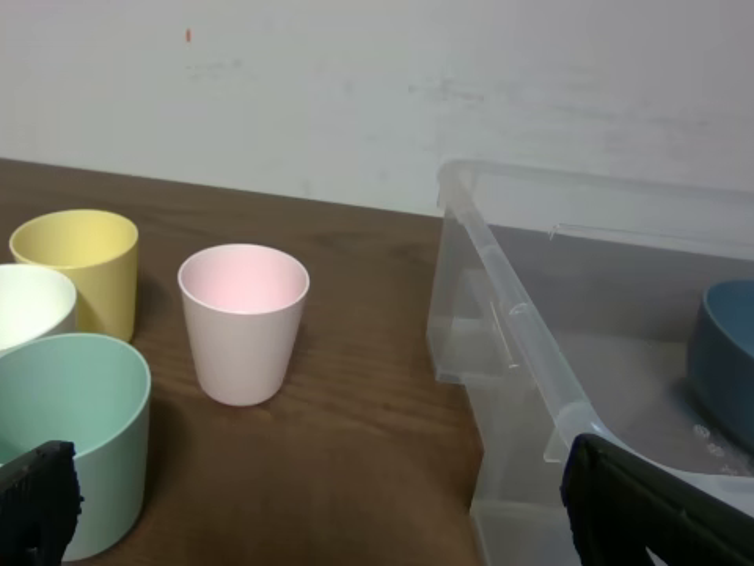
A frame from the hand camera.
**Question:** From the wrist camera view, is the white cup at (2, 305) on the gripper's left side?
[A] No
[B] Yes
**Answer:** [B] Yes

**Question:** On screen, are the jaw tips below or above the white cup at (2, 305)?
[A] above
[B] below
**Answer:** [B] below

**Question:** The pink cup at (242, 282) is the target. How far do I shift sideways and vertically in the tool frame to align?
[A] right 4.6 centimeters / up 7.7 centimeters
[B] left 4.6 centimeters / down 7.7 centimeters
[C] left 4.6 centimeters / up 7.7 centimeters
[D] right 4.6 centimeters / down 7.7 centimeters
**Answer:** [B] left 4.6 centimeters / down 7.7 centimeters

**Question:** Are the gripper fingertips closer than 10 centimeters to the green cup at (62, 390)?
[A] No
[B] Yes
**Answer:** [A] No

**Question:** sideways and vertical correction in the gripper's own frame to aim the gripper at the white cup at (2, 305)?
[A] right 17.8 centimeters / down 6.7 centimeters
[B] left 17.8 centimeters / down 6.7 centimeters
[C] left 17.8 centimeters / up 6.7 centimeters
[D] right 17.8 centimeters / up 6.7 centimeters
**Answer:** [B] left 17.8 centimeters / down 6.7 centimeters

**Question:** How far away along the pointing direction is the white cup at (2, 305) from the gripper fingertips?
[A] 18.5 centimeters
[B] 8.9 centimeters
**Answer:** [A] 18.5 centimeters

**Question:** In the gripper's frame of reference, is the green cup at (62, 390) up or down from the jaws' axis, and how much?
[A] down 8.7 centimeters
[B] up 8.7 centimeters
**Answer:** [A] down 8.7 centimeters

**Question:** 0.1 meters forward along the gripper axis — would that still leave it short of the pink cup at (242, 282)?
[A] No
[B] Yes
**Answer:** [B] Yes

